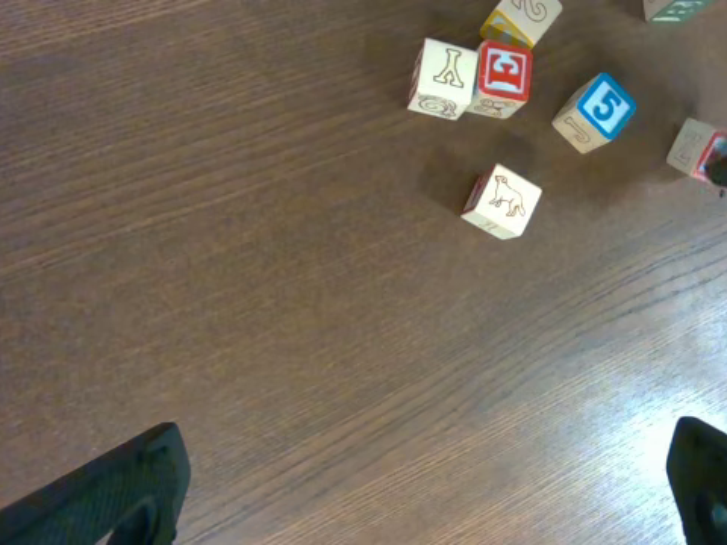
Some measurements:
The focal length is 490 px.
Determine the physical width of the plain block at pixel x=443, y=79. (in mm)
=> 33 millimetres
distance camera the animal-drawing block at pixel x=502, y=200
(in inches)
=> 11 inches
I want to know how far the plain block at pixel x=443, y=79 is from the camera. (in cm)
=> 26 centimetres
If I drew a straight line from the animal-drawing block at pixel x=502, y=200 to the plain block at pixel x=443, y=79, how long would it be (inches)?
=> 3 inches
